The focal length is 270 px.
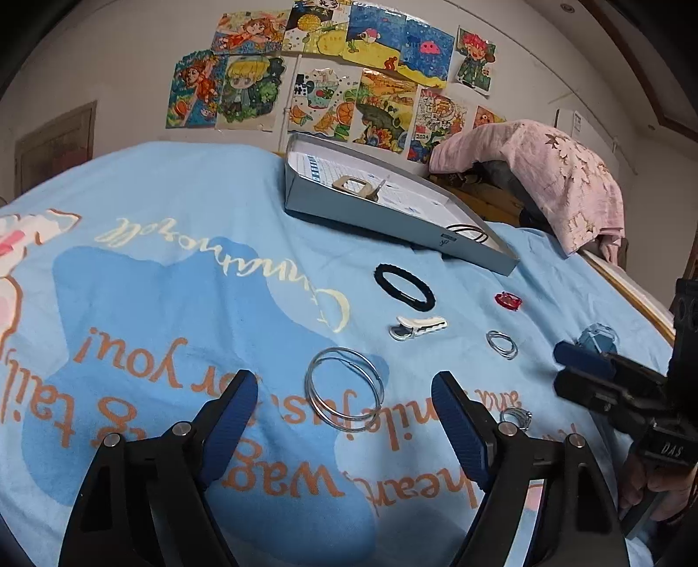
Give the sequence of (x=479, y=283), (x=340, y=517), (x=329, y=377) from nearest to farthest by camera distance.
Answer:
(x=340, y=517) → (x=329, y=377) → (x=479, y=283)

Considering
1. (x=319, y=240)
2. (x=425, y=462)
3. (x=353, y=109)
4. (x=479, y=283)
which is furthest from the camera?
(x=353, y=109)

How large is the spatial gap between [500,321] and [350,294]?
0.152 m

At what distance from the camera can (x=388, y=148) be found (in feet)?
3.400

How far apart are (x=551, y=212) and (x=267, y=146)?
1.041 meters

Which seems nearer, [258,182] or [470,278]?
[258,182]

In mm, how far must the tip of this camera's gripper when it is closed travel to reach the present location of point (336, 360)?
19

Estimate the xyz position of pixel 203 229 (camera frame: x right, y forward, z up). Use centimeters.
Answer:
(-10.1, 16.7, 5.3)

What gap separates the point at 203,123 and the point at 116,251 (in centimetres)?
112.5

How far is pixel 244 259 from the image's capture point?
173 millimetres

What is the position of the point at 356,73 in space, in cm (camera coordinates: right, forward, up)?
(4.5, 81.6, 96.4)

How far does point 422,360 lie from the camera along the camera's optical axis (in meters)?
0.164

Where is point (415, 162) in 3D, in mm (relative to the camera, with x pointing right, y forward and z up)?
(322, 1092, 654)

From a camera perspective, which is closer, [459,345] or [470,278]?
[459,345]

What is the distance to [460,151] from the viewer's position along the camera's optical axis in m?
0.840

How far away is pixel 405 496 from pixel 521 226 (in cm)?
81.9

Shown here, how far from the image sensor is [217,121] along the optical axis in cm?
83.4

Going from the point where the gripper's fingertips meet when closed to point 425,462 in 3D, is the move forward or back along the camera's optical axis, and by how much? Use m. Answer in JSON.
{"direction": "back", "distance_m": 0.023}

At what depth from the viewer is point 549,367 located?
7.16 inches

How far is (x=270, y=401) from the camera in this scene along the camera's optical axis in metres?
0.110

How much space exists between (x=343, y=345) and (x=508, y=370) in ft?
0.429

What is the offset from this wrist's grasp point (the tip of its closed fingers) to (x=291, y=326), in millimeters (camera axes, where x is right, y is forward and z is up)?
(-31, 22, 22)

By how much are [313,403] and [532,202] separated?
2.486 ft

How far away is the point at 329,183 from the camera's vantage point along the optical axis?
1.045 ft

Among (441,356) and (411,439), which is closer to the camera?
(411,439)

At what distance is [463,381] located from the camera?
153mm

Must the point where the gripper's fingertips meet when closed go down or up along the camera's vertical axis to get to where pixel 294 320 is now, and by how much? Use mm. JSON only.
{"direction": "up", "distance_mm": 25}
